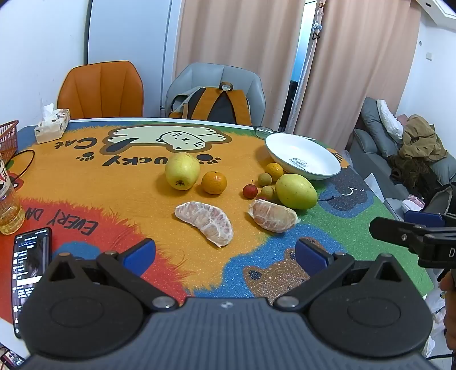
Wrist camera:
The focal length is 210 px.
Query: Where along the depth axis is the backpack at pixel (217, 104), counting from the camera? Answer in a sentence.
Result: Relative to the camera, the backpack at pixel (217, 104) sits at a depth of 0.865 meters.
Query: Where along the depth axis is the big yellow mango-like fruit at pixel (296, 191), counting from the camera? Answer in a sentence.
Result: Relative to the camera, the big yellow mango-like fruit at pixel (296, 191) sits at a depth of 0.345 meters.
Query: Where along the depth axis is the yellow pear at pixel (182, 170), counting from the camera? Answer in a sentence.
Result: Relative to the camera, the yellow pear at pixel (182, 170) sits at a depth of 0.336 meters.
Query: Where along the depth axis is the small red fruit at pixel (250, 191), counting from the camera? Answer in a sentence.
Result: Relative to the camera, the small red fruit at pixel (250, 191) sits at a depth of 0.375 meters.
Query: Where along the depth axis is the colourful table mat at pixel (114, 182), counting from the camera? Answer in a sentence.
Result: Relative to the camera, the colourful table mat at pixel (114, 182) sits at a depth of 0.355 meters.
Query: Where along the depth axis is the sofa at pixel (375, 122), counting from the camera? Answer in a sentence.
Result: Relative to the camera, the sofa at pixel (375, 122) sits at a depth of 1.732 meters.
